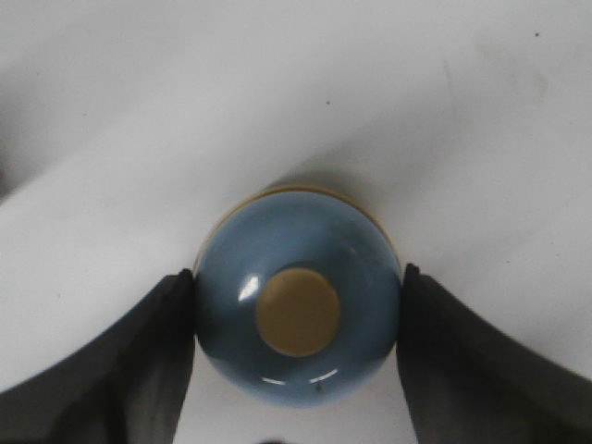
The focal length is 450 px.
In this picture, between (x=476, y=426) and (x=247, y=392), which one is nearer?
(x=476, y=426)

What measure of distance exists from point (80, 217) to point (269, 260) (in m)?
0.08

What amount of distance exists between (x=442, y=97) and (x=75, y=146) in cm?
13.0

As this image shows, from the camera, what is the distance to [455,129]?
0.533ft

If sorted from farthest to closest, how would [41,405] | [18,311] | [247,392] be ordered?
[18,311] > [247,392] > [41,405]

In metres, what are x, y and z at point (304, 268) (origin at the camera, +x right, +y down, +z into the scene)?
(0.002, 0.016, 0.105)

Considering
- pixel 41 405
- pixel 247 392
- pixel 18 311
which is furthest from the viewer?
pixel 18 311

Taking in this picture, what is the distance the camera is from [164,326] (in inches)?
3.75

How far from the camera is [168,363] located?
9.8 centimetres

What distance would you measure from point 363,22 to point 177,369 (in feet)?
0.42

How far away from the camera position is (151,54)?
161 millimetres

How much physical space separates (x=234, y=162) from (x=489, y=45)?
101 millimetres

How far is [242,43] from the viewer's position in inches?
6.39

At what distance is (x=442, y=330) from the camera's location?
9.0 centimetres

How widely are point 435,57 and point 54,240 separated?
0.484ft

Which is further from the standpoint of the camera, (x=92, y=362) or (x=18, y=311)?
(x=18, y=311)

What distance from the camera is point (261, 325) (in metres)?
0.10

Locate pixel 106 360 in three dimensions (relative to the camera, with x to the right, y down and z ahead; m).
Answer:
(-0.032, 0.027, 0.077)

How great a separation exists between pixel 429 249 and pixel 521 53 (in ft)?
0.26

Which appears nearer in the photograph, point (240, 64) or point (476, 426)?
point (476, 426)

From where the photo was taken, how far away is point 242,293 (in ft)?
0.35

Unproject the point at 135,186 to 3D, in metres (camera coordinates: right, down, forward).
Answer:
(-0.056, -0.005, 0.157)

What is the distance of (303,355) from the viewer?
0.347 feet
